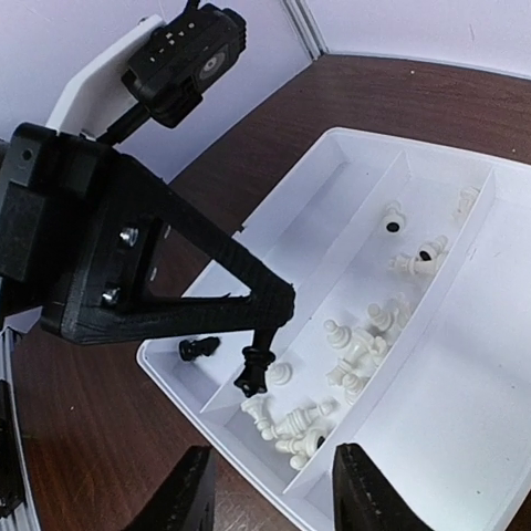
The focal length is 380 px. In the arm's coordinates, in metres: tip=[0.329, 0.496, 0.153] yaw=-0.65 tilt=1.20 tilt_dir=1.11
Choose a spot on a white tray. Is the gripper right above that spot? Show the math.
White tray: pixel (459, 417)
Where the gripper would land: (376, 498)
Offset right in the picture ~ 0.056 m
Offset up in the picture ~ 0.036 m
Picture right, in the arm's axes = (cos(yaw), sin(yaw)) = (cos(-0.65), sin(-0.65)) = (0.796, -0.605)
Picture up, in the arm's axes = (-sin(yaw), cos(yaw)) = (0.605, 0.796)
Move = offset right * picture right + offset up * picture up = 0.056 * (0.796, -0.605) + 0.036 * (0.605, 0.796) = (0.066, -0.005) m
Goal = tip + move = (0.329, 0.496) + (0.066, -0.005) = (0.395, 0.491) m
Length of the move = sqrt(0.066**2 + (-0.005)**2) = 0.066 m
Lined up (within 0.02 m)? 0.066 >= 0.02, so no
